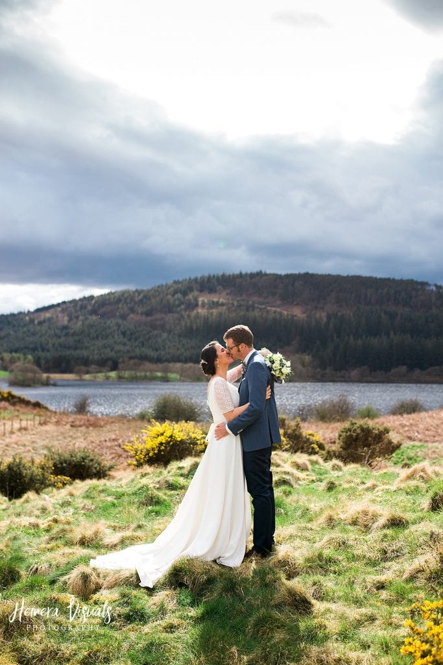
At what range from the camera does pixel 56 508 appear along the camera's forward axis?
1030 centimetres

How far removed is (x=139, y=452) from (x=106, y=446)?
7.21 metres

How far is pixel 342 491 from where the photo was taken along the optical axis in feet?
32.0

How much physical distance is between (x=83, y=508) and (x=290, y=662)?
22.5 ft

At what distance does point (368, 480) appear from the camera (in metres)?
10.5

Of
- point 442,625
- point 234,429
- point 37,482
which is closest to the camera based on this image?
point 442,625

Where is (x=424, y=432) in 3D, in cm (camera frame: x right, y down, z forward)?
(730, 360, 1891)

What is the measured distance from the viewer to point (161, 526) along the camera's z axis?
8.15 meters

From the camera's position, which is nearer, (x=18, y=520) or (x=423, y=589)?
(x=423, y=589)

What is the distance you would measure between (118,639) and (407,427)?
1781 centimetres

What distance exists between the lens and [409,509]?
23.5 feet

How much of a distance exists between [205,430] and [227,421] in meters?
11.1

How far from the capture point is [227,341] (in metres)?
6.24

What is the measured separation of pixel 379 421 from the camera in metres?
23.5

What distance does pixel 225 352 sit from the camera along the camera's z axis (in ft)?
20.7

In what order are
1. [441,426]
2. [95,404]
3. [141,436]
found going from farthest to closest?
[95,404], [141,436], [441,426]

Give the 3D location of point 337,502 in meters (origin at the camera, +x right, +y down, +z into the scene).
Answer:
(1.91, 2.79, 8.66)

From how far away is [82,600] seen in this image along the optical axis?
5.59 m

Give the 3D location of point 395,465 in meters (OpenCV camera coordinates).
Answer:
(4.75, 3.63, 14.38)

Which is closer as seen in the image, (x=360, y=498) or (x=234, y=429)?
(x=234, y=429)

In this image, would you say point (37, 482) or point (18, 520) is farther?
point (37, 482)

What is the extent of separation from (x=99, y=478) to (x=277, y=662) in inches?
448

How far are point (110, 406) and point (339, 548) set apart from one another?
50286mm
